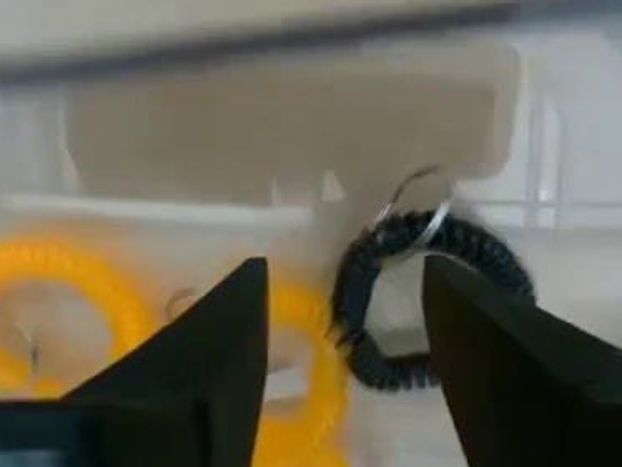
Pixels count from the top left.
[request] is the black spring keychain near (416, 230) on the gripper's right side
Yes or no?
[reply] yes
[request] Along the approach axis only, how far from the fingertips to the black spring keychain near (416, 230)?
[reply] 0.03 m
